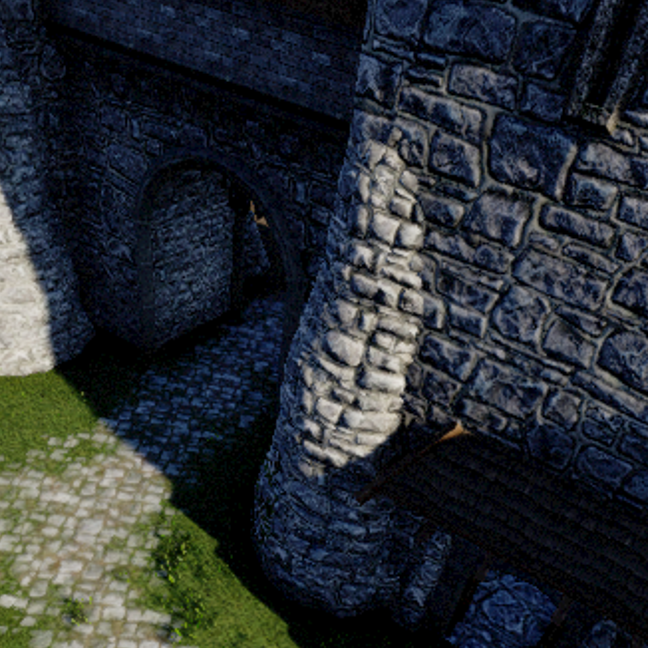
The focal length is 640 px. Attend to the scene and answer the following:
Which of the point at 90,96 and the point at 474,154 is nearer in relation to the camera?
the point at 474,154

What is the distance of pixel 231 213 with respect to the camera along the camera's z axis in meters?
20.8

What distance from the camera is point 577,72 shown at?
24.5 ft

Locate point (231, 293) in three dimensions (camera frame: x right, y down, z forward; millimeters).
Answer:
(-3085, -924, 22325)

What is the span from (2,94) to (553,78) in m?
13.0

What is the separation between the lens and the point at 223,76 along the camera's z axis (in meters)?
13.8

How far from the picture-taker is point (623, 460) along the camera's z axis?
28.9 feet

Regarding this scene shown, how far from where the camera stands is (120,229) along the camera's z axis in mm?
18347

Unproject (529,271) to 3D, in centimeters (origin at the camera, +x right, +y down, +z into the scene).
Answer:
(283, -68, 867)

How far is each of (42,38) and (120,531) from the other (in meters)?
11.6

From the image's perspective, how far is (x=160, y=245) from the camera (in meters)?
18.6

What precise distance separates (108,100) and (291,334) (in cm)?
720

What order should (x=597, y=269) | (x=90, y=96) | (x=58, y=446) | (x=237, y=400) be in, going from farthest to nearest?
(x=237, y=400) → (x=90, y=96) → (x=58, y=446) → (x=597, y=269)

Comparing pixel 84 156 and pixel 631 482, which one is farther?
pixel 84 156

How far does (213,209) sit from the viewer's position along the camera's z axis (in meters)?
20.0

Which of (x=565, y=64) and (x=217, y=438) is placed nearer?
(x=565, y=64)

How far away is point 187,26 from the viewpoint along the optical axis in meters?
14.0

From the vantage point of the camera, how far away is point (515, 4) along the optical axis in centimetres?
771

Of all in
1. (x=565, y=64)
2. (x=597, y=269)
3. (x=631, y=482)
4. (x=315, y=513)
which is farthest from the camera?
(x=315, y=513)

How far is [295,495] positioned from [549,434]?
16.8 ft

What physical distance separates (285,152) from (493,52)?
6.91 meters

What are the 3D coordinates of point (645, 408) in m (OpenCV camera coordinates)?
(4.42, 1.17, 8.39)

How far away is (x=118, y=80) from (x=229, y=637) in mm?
12904
